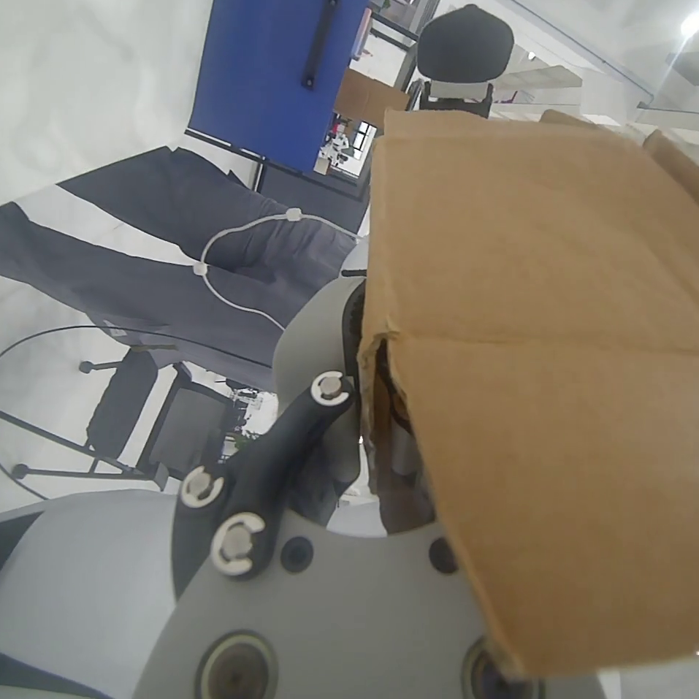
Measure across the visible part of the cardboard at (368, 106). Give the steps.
Actual size ≈ 8.1 cm
Edges: (362, 120), (379, 81)
Apparent size = sqrt((379 - 362)^2 + (120 - 81)^2) = 43 px
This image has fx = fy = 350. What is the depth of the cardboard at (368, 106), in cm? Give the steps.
Depth = focal length * actual size / apparent size = 350 * 8.1 / 43 = 65.9 cm
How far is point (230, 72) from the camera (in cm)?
52.5
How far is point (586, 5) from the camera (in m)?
4.849
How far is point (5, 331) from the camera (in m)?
1.115
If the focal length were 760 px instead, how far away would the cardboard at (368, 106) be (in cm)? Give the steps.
Depth = focal length * actual size / apparent size = 760 * 8.1 / 43 = 143.2 cm
